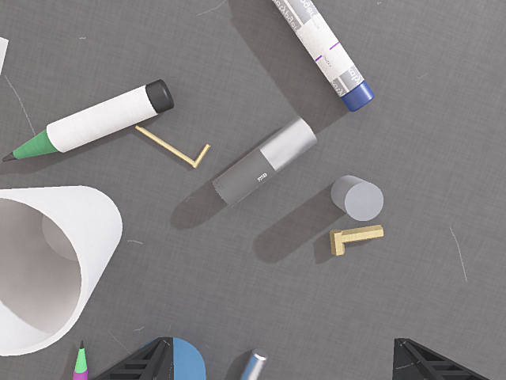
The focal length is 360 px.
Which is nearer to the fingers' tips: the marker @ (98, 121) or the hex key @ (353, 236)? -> It's the hex key.
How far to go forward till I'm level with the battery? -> 0.121 metres more.
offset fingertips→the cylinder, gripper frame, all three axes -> Go 0.054 metres to the right, 0.035 metres up and 0.112 metres forward.
